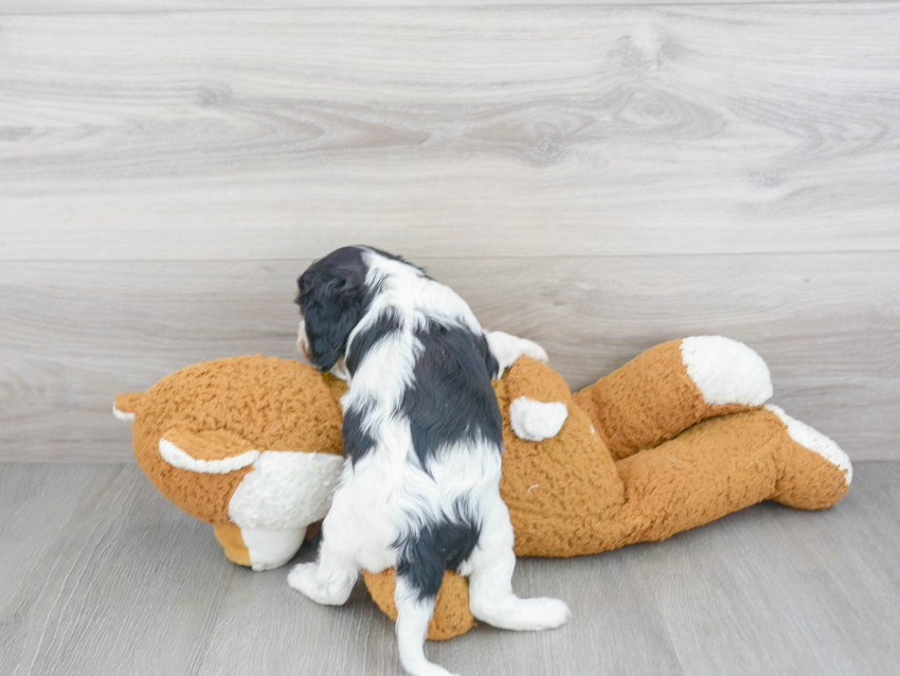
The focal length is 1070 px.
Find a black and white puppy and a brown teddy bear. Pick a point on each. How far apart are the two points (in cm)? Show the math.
Black and white puppy: pixel (412, 446), depth: about 75.2 cm
Brown teddy bear: pixel (554, 452), depth: about 85.2 cm
Difference across the image: about 11.5 cm
Depth difference = 85.2 - 75.2 = 10.0 cm
Straight-line distance = sqrt(difference across the image^2 + depth difference^2) = sqrt(11.5^2 + 10.0^2) = 15.2 cm
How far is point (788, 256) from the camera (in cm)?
94.3
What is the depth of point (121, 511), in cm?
97.2
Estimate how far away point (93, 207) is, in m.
0.956
